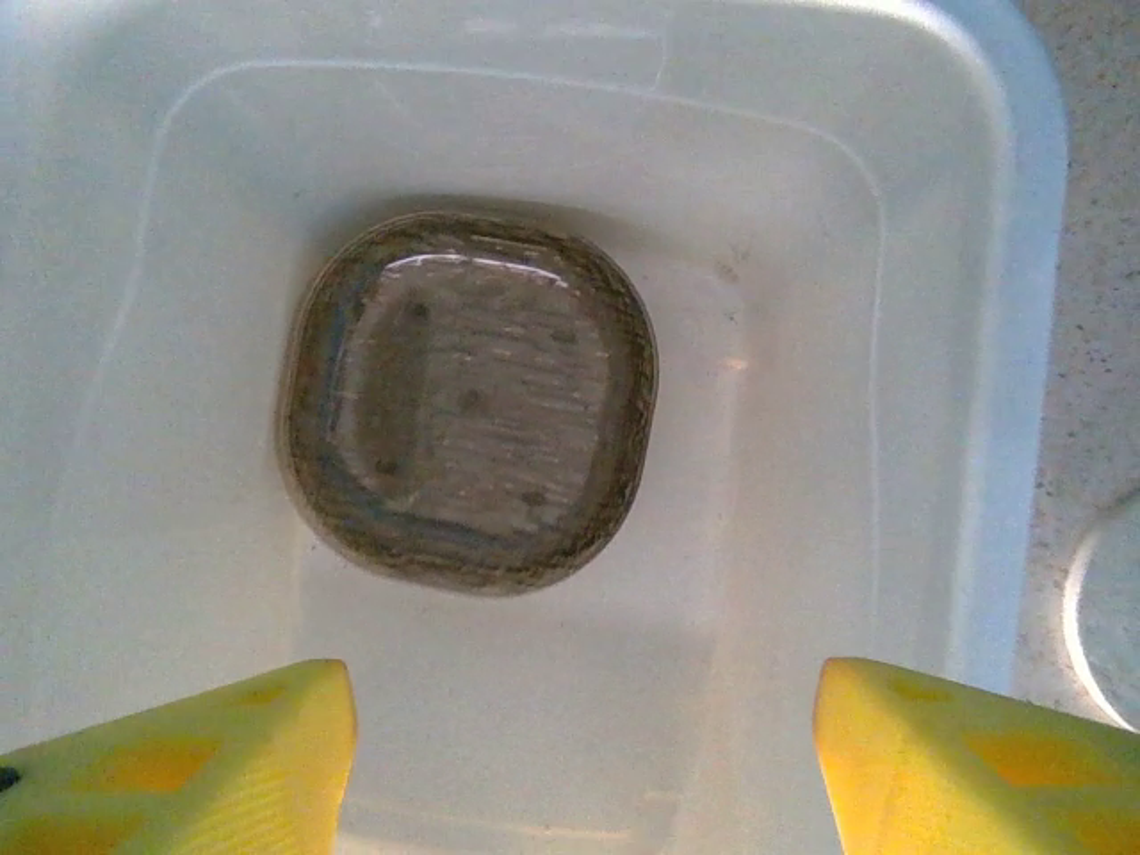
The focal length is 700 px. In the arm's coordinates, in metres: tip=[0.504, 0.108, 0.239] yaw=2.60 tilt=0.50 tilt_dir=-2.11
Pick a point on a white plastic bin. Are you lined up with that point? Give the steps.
White plastic bin: pixel (1019, 268)
Going straight down, the gripper lands at: (582, 542)
Gap right in the picture ≈ 0.097 m
Gap up in the picture ≈ 0.073 m
Picture right, in the arm's axes = (cos(yaw), sin(yaw)) = (cos(2.60), sin(2.60)) = (-0.857, 0.516)
Picture up, in the arm's axes = (-sin(yaw), cos(yaw)) = (-0.516, -0.857)
Move = gap right × picture right + gap up × picture up = 0.097 × (-0.857, 0.516) + 0.073 × (-0.516, -0.857) = (-0.121, -0.013) m
Goal = tip + move = (0.504, 0.108) + (-0.121, -0.013) = (0.383, 0.095) m
Length of the move = √((-0.121)² + (-0.013)²) = 0.122 m
Lined up (within 0.02 m)? 0.122 ≥ 0.02, so no
